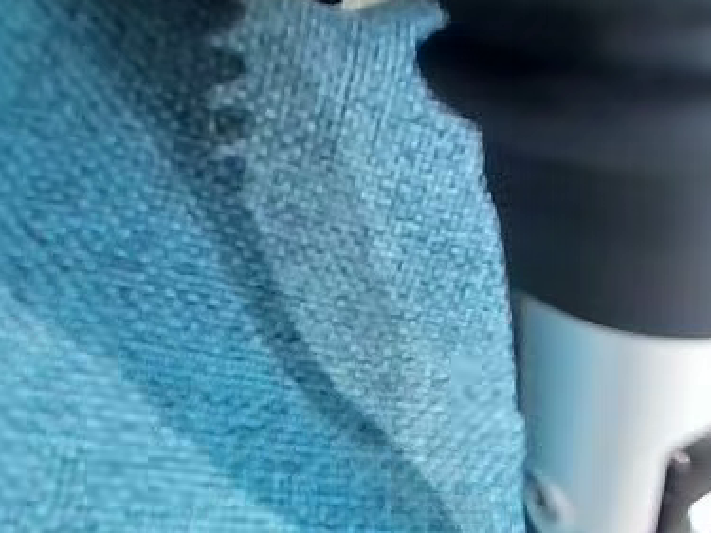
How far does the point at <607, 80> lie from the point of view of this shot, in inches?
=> Roughly 2.0 in.
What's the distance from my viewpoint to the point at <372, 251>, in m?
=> Roughly 0.108 m.
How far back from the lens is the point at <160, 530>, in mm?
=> Roughly 84 mm.
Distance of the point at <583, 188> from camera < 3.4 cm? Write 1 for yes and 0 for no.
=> 0
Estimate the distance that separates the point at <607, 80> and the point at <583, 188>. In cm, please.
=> Roughly 1.0 cm.
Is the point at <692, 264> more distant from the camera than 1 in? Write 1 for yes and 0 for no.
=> 1
